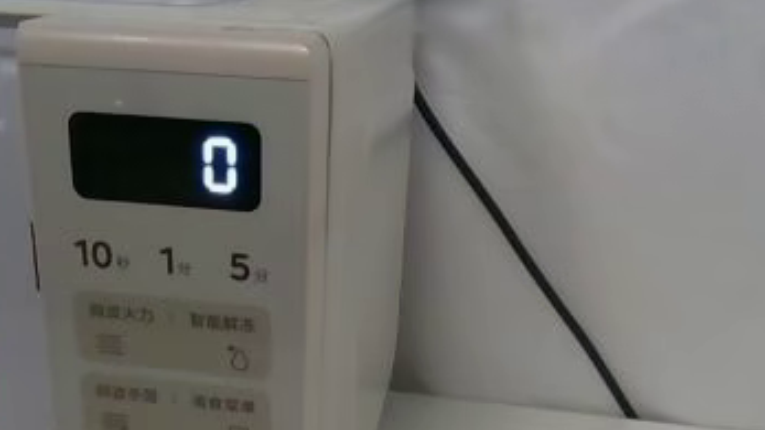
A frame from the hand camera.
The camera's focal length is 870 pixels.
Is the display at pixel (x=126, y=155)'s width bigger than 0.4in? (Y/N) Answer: Y
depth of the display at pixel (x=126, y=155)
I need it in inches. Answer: About 9.1in.
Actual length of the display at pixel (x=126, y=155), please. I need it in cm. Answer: About 5.2cm, I think.
